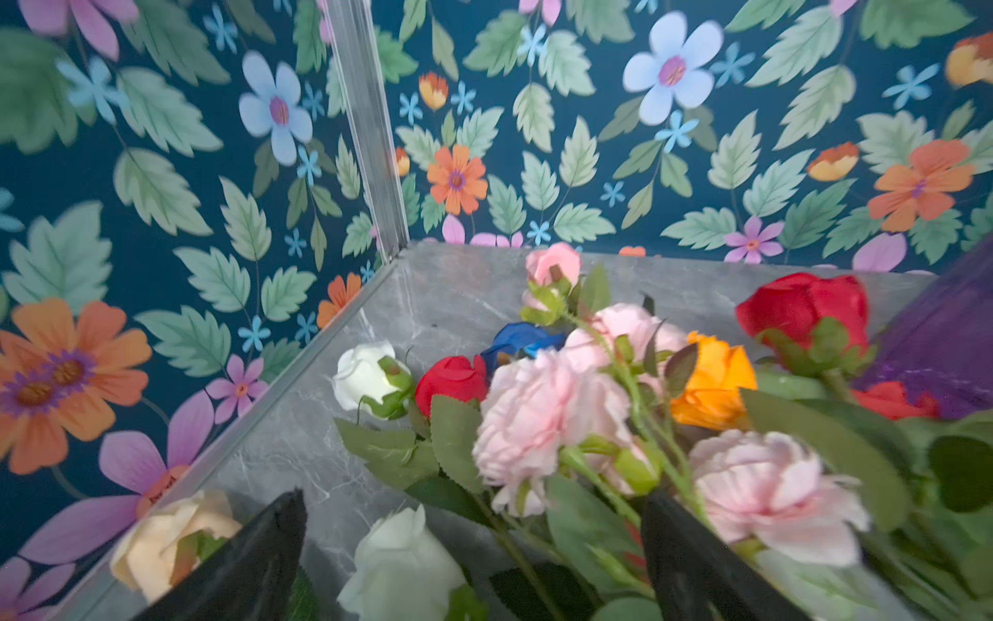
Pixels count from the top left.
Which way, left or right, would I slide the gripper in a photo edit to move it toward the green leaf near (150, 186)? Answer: left
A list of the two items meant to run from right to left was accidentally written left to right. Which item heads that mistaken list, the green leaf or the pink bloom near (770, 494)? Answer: the green leaf
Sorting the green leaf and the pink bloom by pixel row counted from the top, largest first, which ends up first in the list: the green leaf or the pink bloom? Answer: the pink bloom
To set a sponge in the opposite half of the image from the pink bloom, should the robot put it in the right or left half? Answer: left
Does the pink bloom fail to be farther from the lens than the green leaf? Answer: yes
